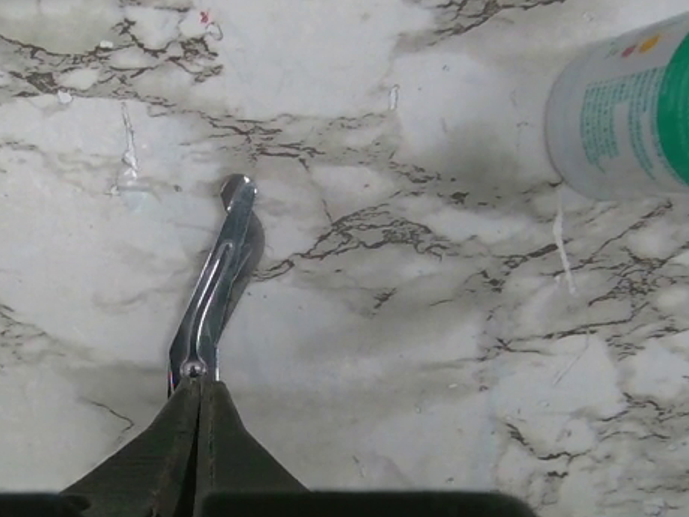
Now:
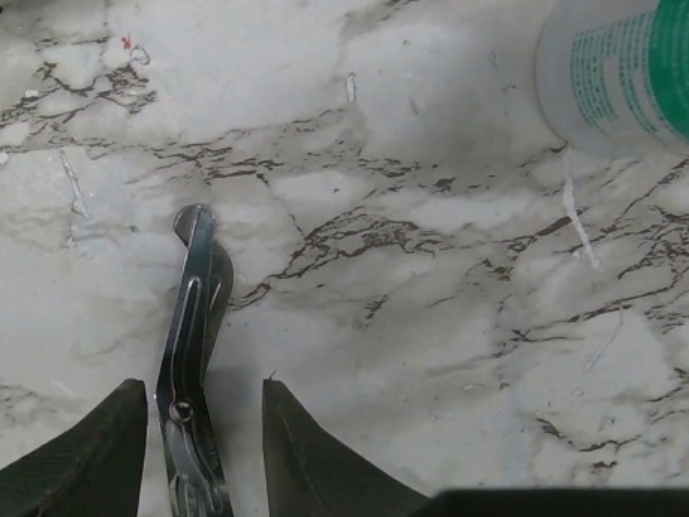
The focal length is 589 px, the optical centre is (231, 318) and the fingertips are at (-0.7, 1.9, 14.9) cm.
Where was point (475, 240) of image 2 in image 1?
[477, 251]
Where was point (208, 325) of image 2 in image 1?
[231, 292]
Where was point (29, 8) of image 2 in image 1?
out of view
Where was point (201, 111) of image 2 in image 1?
[260, 92]
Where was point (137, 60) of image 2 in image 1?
[210, 35]
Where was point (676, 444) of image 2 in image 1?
[617, 462]
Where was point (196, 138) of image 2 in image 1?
[251, 115]
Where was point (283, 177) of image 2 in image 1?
[322, 165]
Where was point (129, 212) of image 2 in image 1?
[176, 171]
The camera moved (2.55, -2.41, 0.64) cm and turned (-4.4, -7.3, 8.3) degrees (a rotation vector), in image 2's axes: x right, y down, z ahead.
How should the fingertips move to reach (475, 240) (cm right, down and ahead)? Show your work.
In image 1: (477, 251)
Lens distortion: small
Corrected for the turn = (477, 251) rotated by (4.4, 7.3, -8.3) degrees = (558, 155)
Parallax in y = 155 - 240 = -85 px
Pixels from centre = 155 - 318 = -163 px
Depth = (focal length · move down - pixels from centre · move ahead) / parallax = (589 · (-2.41) - (-163) · 0.64) / (-85) = (-1419.49 - (-104.32)) / (-85) = -1315.17 / (-85) = 15.5 cm
Right of the camera = (x - centre x) · depth / focal length = (475 - 231) · 15.5 / 589 = 6.4 cm
Down from the camera = (y - centre y) · depth / focal length = (240 - 318) · 15.5 / 589 = -2.1 cm
Offset = (right, down, depth) - fingertips = (6.4, -2.1, 15.5) - (-0.7, 1.9, 14.9) = (7.1, -4.0, 0.6) cm
Would the fingertips close on that exact spot? no
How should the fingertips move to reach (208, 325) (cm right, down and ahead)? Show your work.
In image 1: (231, 292)
Lens distortion: small
Corrected for the turn = (231, 292) rotated by (4.4, 7.3, -8.3) degrees = (299, 241)
Parallax in x = 299 - 208 = 91 px
Pixels from centre = 299 - 231 = 68 px
Depth = (focal length · move right - pixels from centre · move ahead) / parallax = (589 · 2.55 - 68 · 0.64) / 91 = (1501.95 - 43.52) / 91 = 1458.43 / 91 = 16.0 cm
Right of the camera = (x - centre x) · depth / focal length = (208 - 231) · 16.0 / 589 = -0.6 cm
Down from the camera = (y - centre y) · depth / focal length = (325 - 318) · 16.0 / 589 = 0.2 cm
Offset = (right, down, depth) - fingertips = (-0.6, 0.2, 16.0) - (-0.7, 1.9, 14.9) = (0.1, -1.7, 1.1) cm
Would the fingertips close on that exact spot? no
